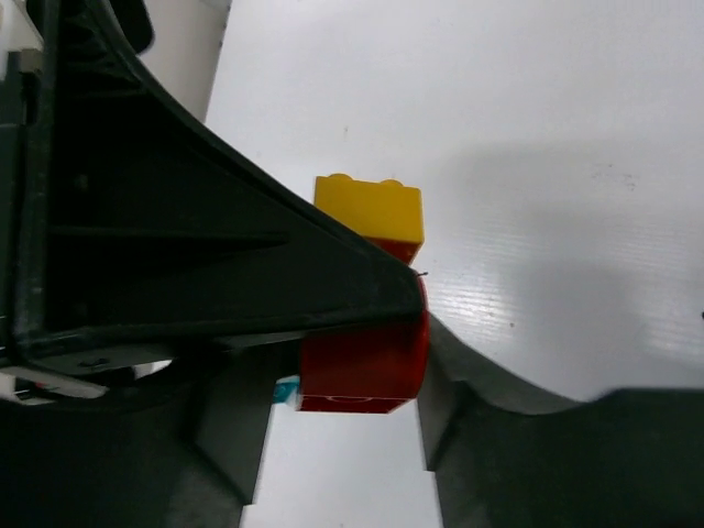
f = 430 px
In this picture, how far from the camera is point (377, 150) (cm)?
39.7 cm
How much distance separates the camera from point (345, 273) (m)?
0.103 m
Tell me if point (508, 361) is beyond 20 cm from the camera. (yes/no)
yes
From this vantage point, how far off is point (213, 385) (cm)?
8.3 cm
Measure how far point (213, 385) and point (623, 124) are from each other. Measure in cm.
28.6 cm
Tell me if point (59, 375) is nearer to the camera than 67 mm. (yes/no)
no
